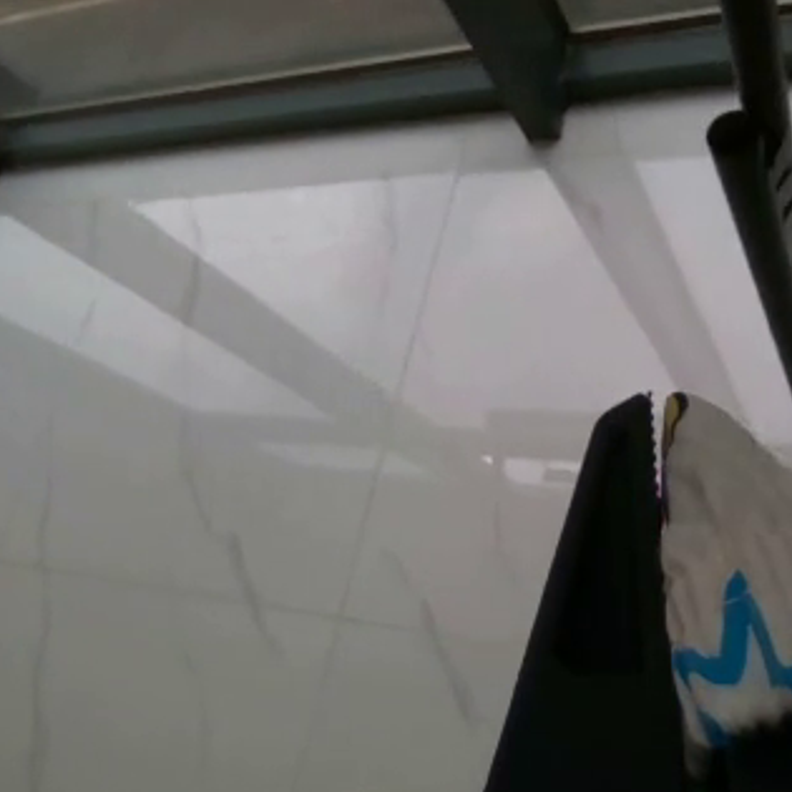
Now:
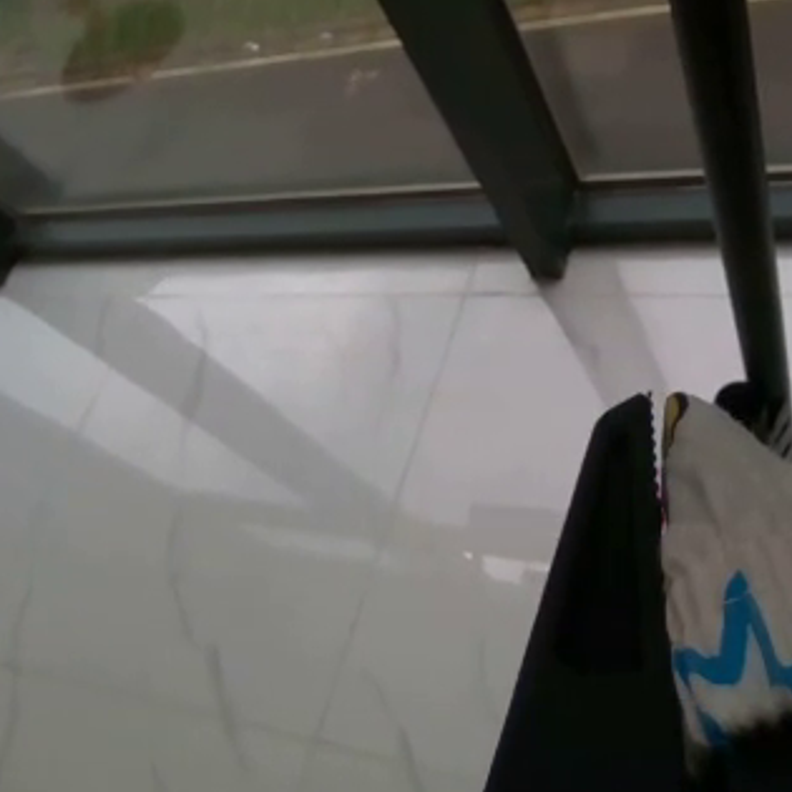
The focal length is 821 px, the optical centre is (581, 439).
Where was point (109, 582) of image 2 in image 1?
[125, 482]
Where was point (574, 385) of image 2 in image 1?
[577, 256]
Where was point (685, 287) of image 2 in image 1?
[687, 138]
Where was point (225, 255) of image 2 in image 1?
[211, 147]
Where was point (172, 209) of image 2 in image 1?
[152, 103]
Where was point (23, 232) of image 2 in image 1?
[4, 138]
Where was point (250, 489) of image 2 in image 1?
[255, 381]
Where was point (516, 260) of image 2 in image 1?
[511, 124]
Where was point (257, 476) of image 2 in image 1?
[262, 368]
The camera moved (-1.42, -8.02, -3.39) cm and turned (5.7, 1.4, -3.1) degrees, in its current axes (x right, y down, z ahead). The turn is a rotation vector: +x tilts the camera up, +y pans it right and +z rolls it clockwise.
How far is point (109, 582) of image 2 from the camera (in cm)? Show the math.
Match in image 1: (125, 482)
Lens distortion: small
With the camera's turn undone = (125, 482) rotated by (-5.7, -1.4, 3.1) degrees = (90, 540)
Shift in y = 540 − 582 = -42 px
Pixels from centre = 540 − 439 = 101 px
Depth = (focal length × move down − pixels from centre × move ahead) / shift = (821 × (-8.02) − 101 × (-3.39)) / (-42) = (-6584.42 − (-342.39)) / (-42) = -6242.03 / (-42) = 148.6 cm
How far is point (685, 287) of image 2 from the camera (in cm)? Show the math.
Match in image 1: (687, 138)
Lens distortion: small
With the camera's turn undone = (687, 138) rotated by (-5.7, -1.4, 3.1) degrees = (677, 234)
Shift in y = 234 − 287 = -53 px
Pixels from centre = 234 − 439 = -205 px
Depth = (focal length × move down − pixels from centre × move ahead) / shift = (821 × (-8.02) − (-205) × (-3.39)) / (-53) = (-6584.42 − 694.95) / (-53) = -7279.37 / (-53) = 137.3 cm
